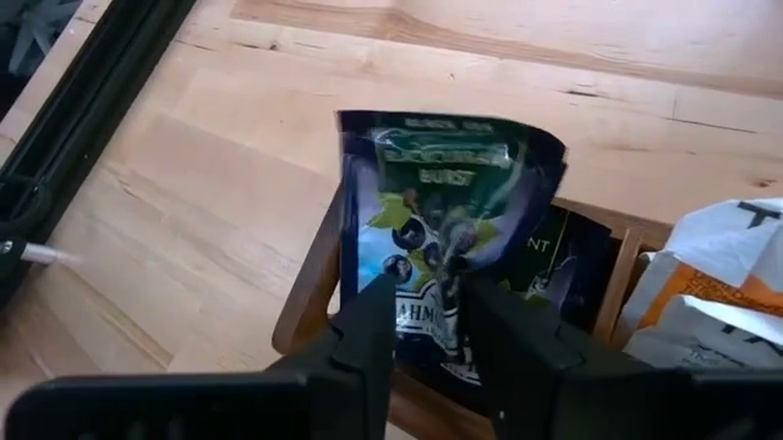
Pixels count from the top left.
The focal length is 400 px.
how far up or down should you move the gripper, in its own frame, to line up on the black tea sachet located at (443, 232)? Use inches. up: 0.7
